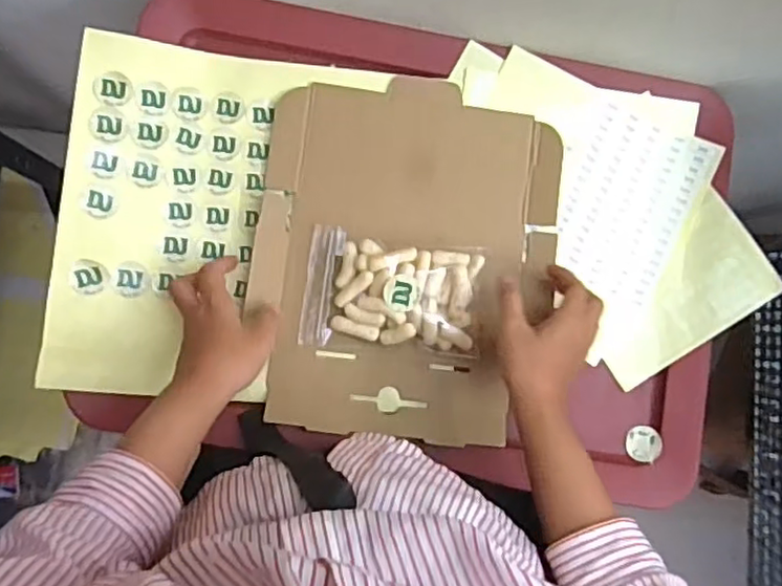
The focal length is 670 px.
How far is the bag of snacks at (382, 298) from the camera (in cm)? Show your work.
Opposite edges: (304, 293), (477, 293)
Physical size: about 14.0 cm
Size in pixels = 477 - 304 = 173 px
Depth = focal length * physical size / size in pixels = 670 * 14.0 / 173 = 54.2 cm
